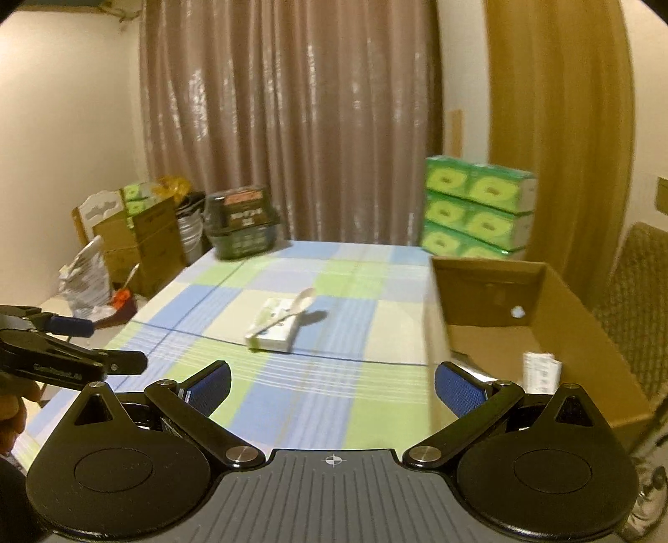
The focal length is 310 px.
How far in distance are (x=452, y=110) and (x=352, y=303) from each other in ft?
3.197

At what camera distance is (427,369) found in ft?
1.414

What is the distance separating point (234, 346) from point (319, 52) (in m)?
1.503

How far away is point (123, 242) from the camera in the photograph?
1.110m

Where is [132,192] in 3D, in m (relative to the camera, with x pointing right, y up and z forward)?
(-1.023, 0.494, 1.302)

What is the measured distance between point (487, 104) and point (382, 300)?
1.854ft

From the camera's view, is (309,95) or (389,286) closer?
(389,286)

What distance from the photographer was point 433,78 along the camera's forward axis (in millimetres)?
1210

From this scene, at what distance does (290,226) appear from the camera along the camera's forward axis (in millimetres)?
1710

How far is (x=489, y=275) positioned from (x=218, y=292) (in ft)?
1.759

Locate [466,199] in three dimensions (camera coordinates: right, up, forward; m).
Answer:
(0.298, 0.198, 0.630)

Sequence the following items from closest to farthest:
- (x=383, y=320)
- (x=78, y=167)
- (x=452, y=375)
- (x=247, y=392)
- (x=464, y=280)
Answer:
1. (x=452, y=375)
2. (x=247, y=392)
3. (x=464, y=280)
4. (x=383, y=320)
5. (x=78, y=167)

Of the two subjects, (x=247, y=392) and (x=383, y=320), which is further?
(x=383, y=320)

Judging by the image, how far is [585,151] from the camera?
57.6 centimetres

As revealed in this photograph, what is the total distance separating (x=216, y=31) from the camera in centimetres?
123.1

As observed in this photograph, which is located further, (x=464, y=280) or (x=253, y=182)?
(x=253, y=182)

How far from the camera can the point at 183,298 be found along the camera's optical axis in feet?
2.072

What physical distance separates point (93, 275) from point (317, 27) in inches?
61.86

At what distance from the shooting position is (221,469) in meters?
0.054

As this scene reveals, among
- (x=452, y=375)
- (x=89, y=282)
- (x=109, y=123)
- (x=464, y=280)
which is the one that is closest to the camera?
(x=452, y=375)

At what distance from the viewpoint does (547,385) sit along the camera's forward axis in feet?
0.954

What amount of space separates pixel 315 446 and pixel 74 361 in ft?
0.894

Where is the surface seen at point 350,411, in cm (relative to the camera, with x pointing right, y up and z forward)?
(2.3, -15.4, 37.5)
